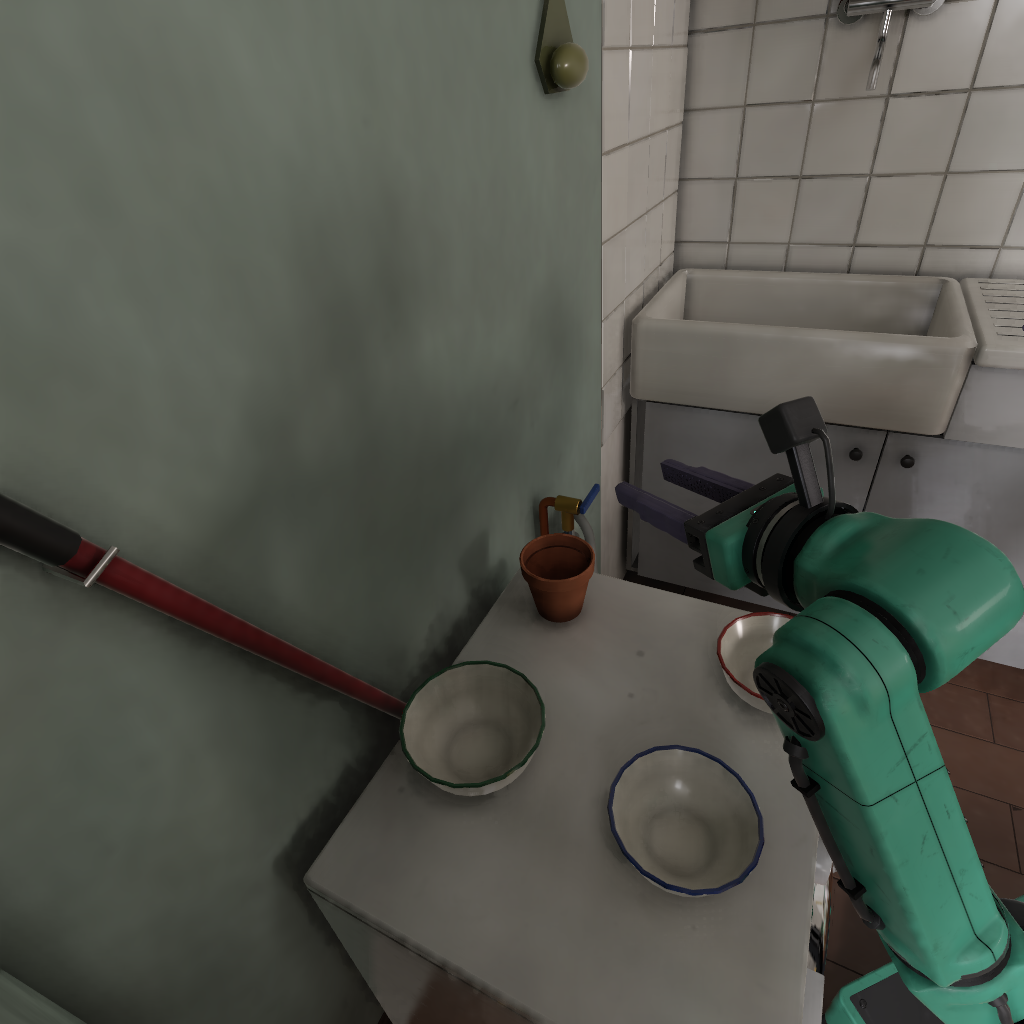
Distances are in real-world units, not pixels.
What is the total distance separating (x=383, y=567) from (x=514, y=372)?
40.1cm

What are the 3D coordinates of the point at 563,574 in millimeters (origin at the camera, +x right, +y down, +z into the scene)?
(80, 98, 942)

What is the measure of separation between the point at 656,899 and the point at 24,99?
30.99 inches

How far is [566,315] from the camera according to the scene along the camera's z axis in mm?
1114

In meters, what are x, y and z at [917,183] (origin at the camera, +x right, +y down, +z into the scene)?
(0.942, -0.763, 1.400)

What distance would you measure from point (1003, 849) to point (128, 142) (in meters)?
1.782

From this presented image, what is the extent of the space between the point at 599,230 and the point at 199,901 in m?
1.199

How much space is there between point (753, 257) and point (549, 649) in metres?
1.321

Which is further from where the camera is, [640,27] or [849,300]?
[849,300]

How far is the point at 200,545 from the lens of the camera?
1.657 feet

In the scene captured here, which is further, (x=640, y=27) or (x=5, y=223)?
(x=640, y=27)

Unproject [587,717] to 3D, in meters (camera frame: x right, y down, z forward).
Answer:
(0.096, 0.262, 0.769)

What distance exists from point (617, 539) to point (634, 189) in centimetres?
93.2

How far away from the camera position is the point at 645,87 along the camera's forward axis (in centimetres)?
124.0

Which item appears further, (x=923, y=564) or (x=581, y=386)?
(x=581, y=386)

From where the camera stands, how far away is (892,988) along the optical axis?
2.896ft

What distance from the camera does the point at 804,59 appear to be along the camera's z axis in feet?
4.485

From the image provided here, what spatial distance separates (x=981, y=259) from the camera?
1425 mm

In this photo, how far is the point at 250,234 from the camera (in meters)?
0.489

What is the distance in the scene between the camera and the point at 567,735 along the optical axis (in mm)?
750

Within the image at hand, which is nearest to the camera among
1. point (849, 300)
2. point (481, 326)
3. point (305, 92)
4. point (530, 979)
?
point (305, 92)

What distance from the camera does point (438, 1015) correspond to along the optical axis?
0.718m

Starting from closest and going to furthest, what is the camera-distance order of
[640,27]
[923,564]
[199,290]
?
[923,564] → [199,290] → [640,27]
